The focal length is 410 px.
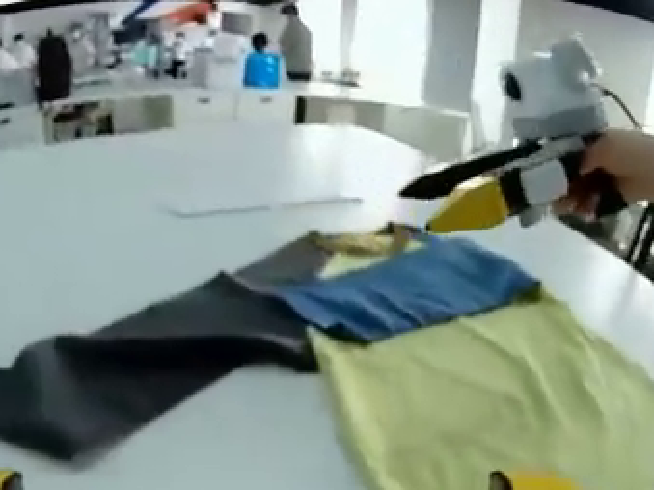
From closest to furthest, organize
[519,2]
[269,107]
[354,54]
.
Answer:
[269,107]
[519,2]
[354,54]

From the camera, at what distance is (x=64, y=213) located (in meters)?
0.473

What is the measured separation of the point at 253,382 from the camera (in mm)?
262

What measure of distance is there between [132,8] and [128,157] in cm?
622.5

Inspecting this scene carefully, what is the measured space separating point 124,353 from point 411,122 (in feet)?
10.804

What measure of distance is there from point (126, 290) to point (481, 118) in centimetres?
416.1

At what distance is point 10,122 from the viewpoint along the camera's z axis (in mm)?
1593

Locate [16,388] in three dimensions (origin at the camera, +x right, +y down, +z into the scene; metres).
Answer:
(-0.201, 0.089, 0.198)

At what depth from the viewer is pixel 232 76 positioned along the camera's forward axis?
7.846 feet

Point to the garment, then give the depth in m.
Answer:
[394,348], 0.316 m

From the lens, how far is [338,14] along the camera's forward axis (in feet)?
19.351

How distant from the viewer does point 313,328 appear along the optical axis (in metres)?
0.316

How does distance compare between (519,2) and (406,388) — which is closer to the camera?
(406,388)

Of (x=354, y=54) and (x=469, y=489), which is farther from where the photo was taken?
(x=354, y=54)

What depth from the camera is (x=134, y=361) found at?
251mm

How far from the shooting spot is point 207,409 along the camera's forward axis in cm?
23.2

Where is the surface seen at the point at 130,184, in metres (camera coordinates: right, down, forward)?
(-0.308, -0.105, 0.597)

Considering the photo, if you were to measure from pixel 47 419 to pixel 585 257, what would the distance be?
0.775 meters
